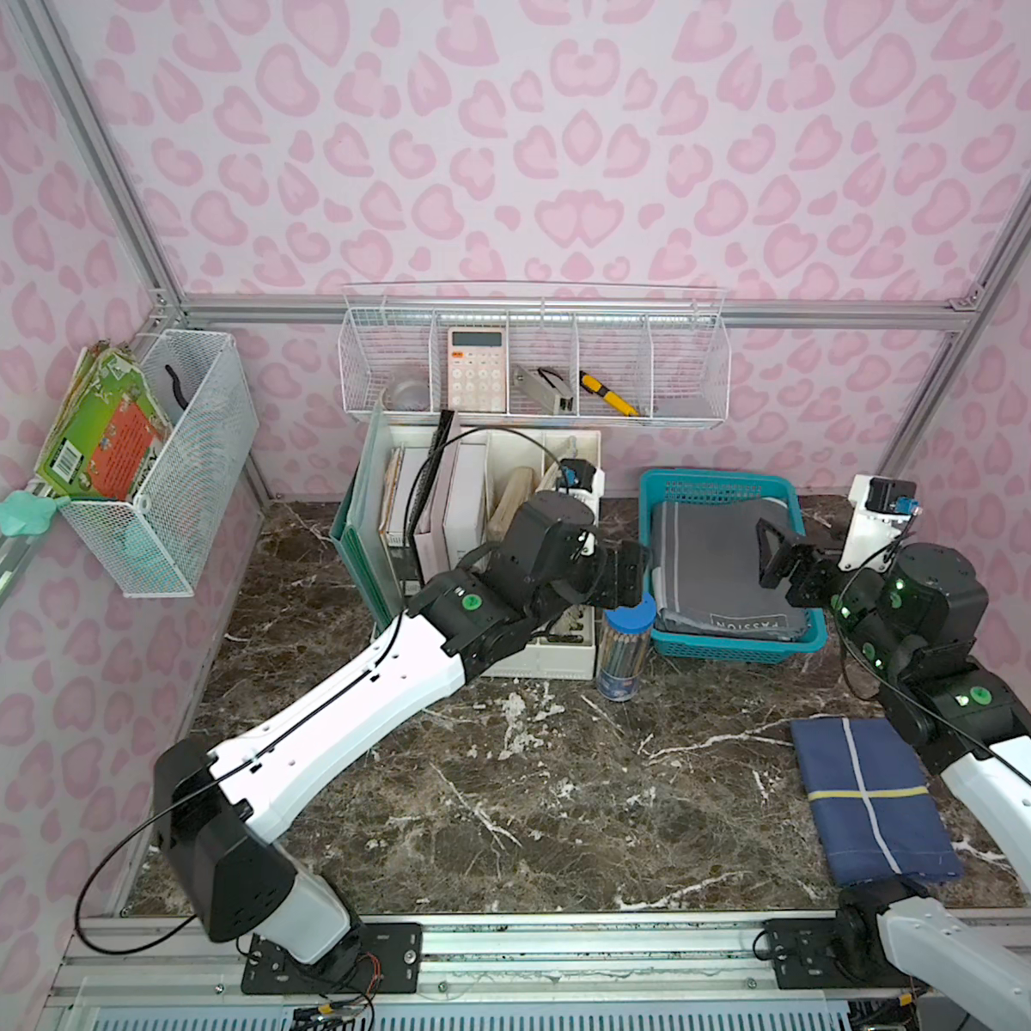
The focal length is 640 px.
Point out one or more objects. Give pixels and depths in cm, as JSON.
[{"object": "yellow utility knife", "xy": [610, 395], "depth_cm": 99.8}, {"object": "clear dome in shelf", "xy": [412, 395], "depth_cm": 99.9}, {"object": "grey stapler", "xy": [542, 383], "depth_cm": 101.1}, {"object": "pink calculator", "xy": [476, 355], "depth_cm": 96.4}, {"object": "mint green clip", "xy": [16, 515], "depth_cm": 63.3}, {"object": "green red booklet", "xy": [111, 420], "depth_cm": 74.6}]
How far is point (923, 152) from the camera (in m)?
0.830
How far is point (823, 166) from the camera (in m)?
0.841
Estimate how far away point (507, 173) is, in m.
0.849
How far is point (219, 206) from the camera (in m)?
0.871
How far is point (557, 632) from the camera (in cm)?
102.3
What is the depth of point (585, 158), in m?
0.835
